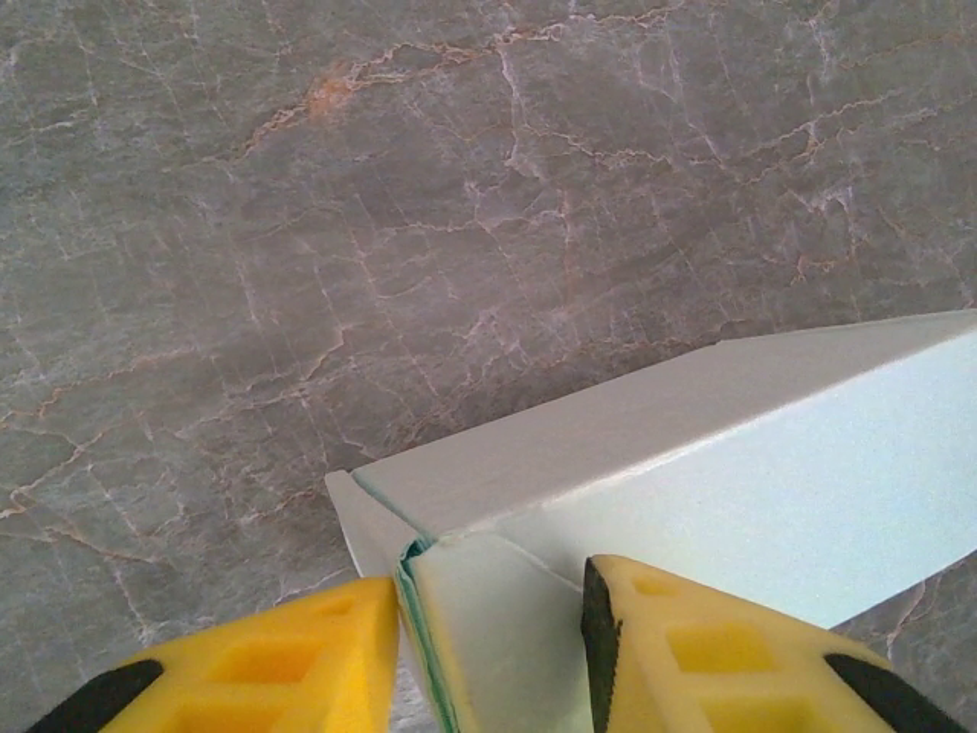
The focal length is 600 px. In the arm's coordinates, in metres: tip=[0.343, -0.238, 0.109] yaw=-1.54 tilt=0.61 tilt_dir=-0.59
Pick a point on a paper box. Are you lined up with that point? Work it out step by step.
Paper box: pixel (791, 472)
Going straight down, the gripper lands at: (488, 590)
Gap right in the picture: about 0.057 m
Gap up in the picture: about 0.015 m
Picture right, in the arm's axes = (cos(yaw), sin(yaw)) = (cos(-1.54), sin(-1.54)) = (0.031, -1.000)
Picture up, in the arm's axes = (-sin(yaw), cos(yaw)) = (1.000, 0.031)
Move = gap right * picture right + gap up * picture up = 0.057 * (0.031, -1.000) + 0.015 * (1.000, 0.031) = (0.017, -0.057) m
Target = tip + move = (0.343, -0.238) + (0.017, -0.057) = (0.360, -0.295) m
Distance to move = sqrt(0.017^2 + (-0.057)^2) = 0.059 m
Lined up (within 0.02 m)? 0.059 >= 0.02, so no
